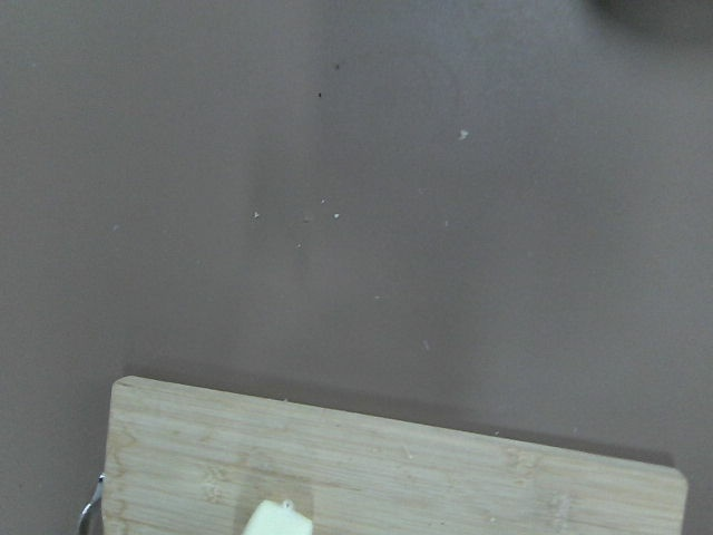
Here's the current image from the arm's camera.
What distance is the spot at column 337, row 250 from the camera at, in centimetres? 31.6 centimetres.
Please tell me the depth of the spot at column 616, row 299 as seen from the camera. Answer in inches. 11.6 inches.
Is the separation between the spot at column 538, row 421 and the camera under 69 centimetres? Yes.
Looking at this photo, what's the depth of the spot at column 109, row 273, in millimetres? 339 millimetres.
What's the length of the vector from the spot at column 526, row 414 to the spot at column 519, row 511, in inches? 2.1 inches.
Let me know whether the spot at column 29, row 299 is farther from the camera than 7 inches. Yes.
